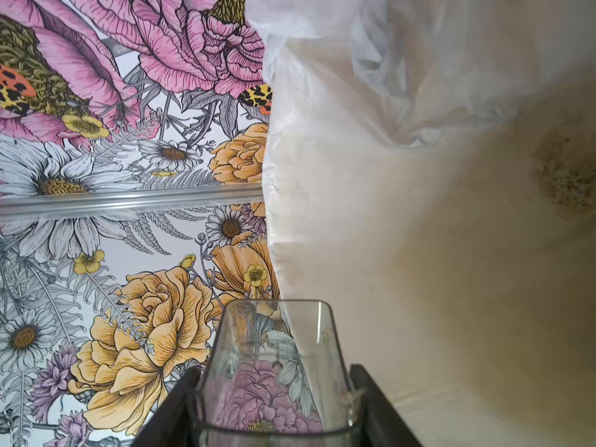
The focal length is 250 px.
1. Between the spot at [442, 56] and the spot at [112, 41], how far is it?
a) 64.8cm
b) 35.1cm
b)
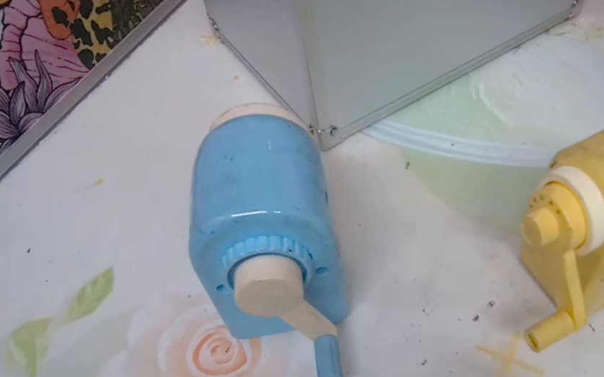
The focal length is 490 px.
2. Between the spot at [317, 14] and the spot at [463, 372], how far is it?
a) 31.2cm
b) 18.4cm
b)
